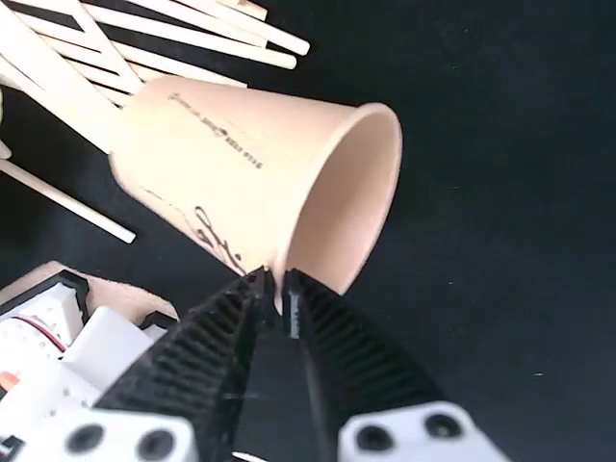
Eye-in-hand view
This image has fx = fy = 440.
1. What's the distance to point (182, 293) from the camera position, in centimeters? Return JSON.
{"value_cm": 24.5}
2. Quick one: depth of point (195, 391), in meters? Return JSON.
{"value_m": 0.089}
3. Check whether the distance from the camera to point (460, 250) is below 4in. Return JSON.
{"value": false}
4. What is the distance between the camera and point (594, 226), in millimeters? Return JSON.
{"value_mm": 231}
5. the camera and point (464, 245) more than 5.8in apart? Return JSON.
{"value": true}
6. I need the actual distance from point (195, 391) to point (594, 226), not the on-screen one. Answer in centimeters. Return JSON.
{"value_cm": 22.8}
